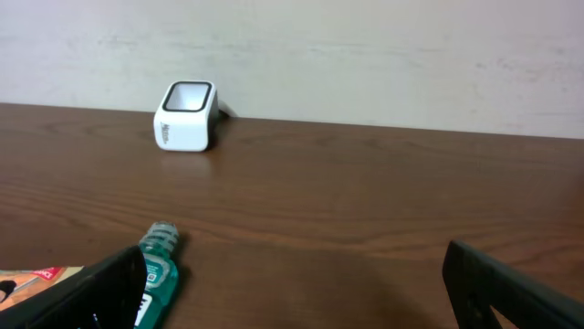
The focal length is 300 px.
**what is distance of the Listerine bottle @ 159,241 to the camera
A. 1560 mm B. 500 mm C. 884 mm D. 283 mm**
D

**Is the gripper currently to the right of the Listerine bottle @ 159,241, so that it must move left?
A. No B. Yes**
B

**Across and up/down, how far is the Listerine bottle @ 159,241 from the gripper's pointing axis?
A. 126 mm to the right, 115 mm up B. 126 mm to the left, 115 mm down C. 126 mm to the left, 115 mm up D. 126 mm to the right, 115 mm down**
B

